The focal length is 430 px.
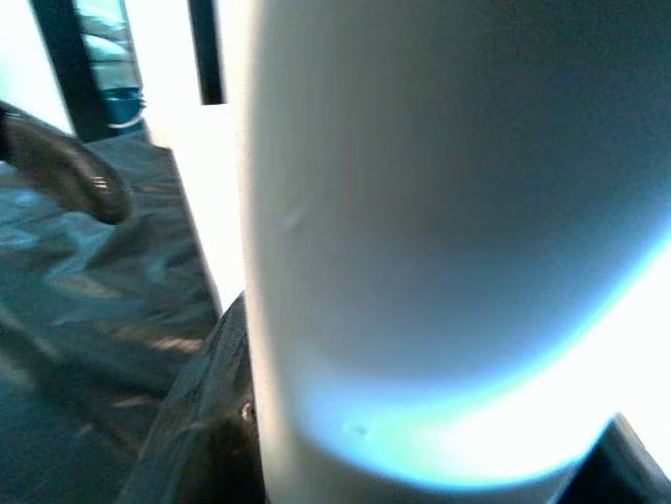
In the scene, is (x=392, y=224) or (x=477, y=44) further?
(x=392, y=224)

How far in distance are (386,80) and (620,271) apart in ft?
0.133

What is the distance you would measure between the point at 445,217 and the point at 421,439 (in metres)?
0.036

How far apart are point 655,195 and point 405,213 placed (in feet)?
0.107

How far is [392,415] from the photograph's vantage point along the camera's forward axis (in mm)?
68

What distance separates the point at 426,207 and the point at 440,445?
1.51 inches

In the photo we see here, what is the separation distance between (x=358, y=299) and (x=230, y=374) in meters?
0.025

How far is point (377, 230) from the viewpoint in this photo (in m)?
0.070

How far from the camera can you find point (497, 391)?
6.2 cm

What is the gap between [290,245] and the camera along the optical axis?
6.6 centimetres

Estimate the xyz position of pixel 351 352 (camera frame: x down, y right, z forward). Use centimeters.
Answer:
(1.8, 0.3, 7.3)

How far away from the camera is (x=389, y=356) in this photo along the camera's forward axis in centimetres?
6.8

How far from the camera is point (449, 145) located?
0.059 metres

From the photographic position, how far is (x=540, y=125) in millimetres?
51

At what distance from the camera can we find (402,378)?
0.218 ft

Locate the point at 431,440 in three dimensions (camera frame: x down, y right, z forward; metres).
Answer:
(0.031, 0.015, 0.068)

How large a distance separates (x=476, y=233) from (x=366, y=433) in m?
0.037

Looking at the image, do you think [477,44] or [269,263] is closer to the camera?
[477,44]

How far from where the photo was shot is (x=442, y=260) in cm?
6.1

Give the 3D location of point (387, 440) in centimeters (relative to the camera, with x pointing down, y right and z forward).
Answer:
(3.1, 0.8, 6.9)
